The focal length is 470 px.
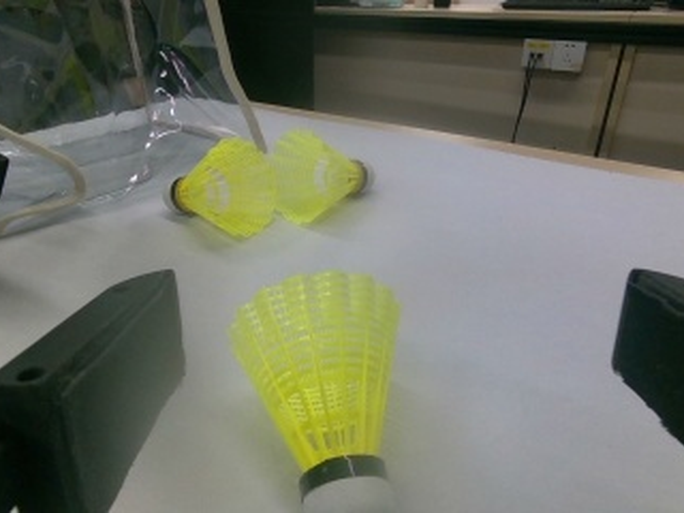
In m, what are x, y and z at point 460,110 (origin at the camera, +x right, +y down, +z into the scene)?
(0.421, -0.519, 1.629)

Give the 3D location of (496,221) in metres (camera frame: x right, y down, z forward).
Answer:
(0.109, -0.025, 0.324)

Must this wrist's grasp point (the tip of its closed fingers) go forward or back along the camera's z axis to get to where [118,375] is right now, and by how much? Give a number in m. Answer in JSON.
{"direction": "back", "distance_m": 0.047}

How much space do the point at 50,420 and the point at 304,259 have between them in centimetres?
23.4

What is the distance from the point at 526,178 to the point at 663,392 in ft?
1.123

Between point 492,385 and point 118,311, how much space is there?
0.162 meters

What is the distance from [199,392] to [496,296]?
0.511 feet

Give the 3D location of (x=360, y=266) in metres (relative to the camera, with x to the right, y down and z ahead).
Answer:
(0.011, 0.006, 0.278)

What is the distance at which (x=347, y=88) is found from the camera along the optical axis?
1883 mm

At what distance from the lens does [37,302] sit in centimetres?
25.4

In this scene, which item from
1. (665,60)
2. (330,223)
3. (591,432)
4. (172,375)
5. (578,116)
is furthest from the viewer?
(578,116)

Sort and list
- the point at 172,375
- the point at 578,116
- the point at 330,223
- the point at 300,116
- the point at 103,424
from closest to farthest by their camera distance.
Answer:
the point at 103,424 < the point at 172,375 < the point at 330,223 < the point at 300,116 < the point at 578,116

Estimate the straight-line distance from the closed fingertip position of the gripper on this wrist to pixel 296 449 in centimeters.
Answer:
6.7

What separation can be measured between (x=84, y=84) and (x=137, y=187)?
0.281 ft

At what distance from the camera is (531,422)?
0.576 feet

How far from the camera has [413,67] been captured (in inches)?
65.83

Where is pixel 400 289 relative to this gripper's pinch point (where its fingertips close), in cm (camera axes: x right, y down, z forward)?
(2.0, 1.2, 14.4)

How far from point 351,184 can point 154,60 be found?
0.205m

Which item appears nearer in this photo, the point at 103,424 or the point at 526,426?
the point at 103,424

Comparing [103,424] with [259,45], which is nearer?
[103,424]

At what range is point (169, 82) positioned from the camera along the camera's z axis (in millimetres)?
409

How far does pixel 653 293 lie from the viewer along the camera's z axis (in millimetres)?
78

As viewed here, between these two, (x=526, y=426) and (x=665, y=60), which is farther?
(x=665, y=60)

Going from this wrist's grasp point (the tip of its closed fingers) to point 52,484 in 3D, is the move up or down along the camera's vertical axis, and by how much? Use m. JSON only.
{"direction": "down", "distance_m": 0.020}

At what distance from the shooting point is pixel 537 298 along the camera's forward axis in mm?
243

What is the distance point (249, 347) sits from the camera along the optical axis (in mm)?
161

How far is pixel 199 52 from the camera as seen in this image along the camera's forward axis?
408 mm
